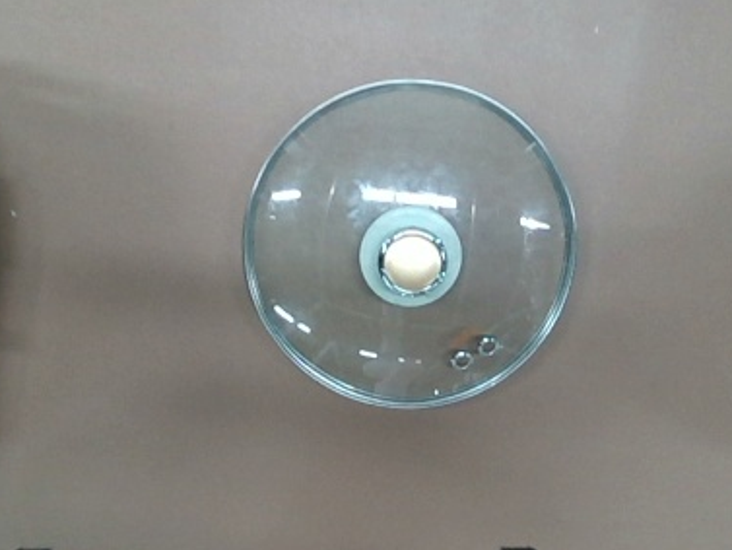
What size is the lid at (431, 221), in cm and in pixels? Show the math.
True size ≈ 24.1 cm
Opposite edges: (293, 361), (527, 126)
Apparent size = √((527 − 293)² + (361 − 126)²) = 332 px
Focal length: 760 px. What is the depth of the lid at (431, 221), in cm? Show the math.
Depth = focal length × true size / apparent size = 760 × 24.1 / 332 = 55.2 cm
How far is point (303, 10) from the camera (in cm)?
52.7
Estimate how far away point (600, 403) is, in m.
0.561
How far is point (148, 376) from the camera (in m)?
0.583
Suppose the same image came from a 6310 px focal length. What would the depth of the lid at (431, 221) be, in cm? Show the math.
Depth = focal length × true size / apparent size = 6310 × 24.1 / 332 = 458.0 cm
